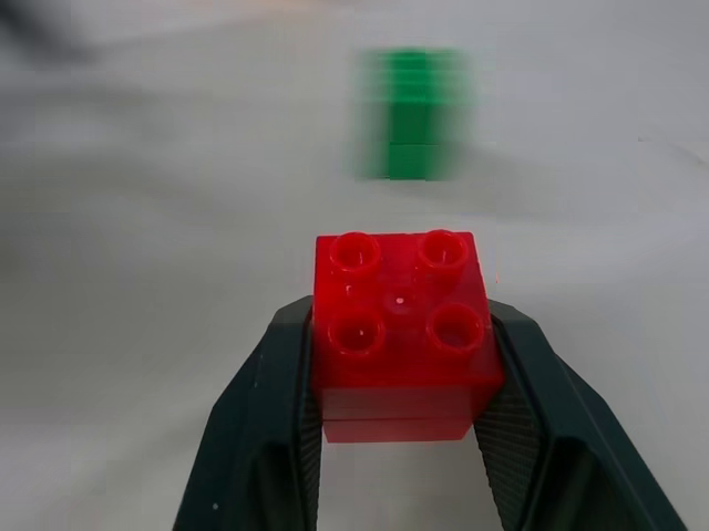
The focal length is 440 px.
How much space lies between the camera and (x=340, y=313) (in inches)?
2.88

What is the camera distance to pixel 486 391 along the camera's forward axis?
71 mm

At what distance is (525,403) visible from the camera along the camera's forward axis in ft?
0.20

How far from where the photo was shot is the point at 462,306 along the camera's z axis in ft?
0.23

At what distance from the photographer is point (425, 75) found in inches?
6.77

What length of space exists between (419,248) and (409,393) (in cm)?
2.6

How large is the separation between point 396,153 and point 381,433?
12.7cm

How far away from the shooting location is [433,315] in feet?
0.23

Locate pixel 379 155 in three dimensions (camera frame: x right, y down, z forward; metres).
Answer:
(0.013, -0.047, 0.187)

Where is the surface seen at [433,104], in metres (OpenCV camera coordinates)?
(0.033, -0.062, 0.168)

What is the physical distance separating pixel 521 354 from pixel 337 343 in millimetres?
29

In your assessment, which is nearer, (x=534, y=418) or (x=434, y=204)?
(x=534, y=418)

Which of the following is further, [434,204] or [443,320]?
[434,204]

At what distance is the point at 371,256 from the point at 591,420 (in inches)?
1.70

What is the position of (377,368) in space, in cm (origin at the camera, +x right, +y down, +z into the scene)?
(0.5, 1.7, 7.0)

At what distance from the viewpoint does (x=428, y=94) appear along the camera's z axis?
168 mm

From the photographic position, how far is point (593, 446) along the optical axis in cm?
5.8

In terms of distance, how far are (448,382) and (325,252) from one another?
3.3cm

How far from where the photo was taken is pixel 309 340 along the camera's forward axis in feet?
0.24

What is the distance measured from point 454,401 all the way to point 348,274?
2.8 cm
